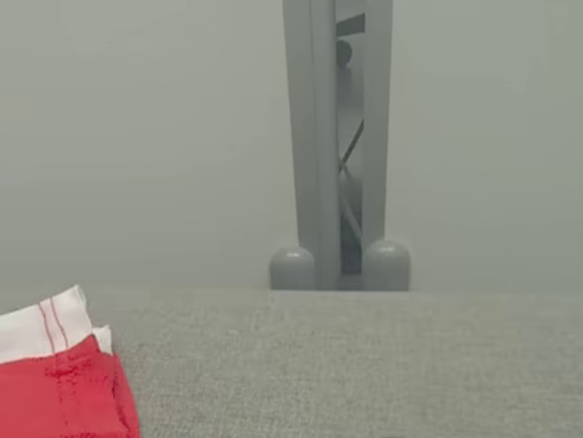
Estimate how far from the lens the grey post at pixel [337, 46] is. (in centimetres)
55.8 centimetres

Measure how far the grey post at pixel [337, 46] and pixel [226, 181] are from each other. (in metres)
0.128 metres

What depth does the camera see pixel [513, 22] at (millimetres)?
535 millimetres

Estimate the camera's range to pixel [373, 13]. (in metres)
0.545 metres

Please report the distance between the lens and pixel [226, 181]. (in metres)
0.598 metres

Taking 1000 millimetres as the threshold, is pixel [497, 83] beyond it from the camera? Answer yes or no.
No

